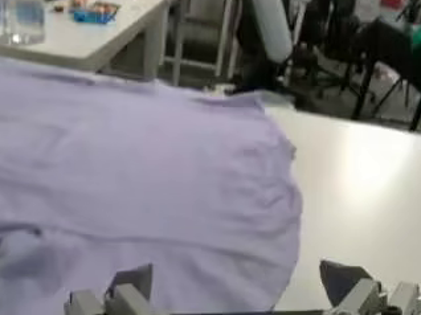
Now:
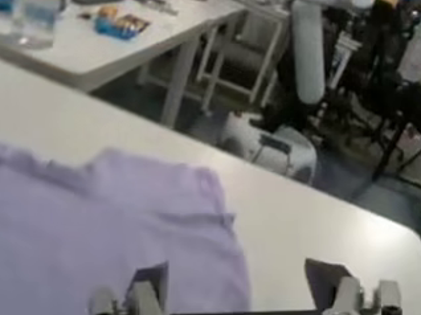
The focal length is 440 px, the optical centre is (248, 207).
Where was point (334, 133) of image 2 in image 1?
[304, 89]
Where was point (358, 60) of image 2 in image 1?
[312, 11]
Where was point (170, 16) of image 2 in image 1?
out of view
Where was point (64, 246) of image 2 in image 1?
[152, 192]
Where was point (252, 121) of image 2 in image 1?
[226, 91]
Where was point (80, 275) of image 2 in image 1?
[177, 212]
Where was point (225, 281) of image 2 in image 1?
[297, 197]
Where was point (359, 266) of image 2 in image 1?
[400, 170]
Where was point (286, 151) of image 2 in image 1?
hidden
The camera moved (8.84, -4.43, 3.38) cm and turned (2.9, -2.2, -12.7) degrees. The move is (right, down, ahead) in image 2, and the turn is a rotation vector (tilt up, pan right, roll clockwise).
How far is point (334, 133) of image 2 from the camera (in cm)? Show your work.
Match in image 1: (304, 89)
Lens distortion: small
With the camera's turn undone = (304, 89) rotated by (-2.9, 2.2, 12.7) degrees = (342, 129)
Disparity in x = 342 - 334 = 8 px, too small to triangulate
Estimated depth ≈ 384.3 cm
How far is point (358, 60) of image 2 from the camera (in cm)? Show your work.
Match in image 1: (312, 11)
Lens distortion: small
With the camera's turn undone = (312, 11) rotated by (-2.9, 2.2, 12.7) degrees = (366, 56)
Disparity in x = 366 - 358 = 8 px, too small to triangulate
Estimated depth ≈ 367.0 cm
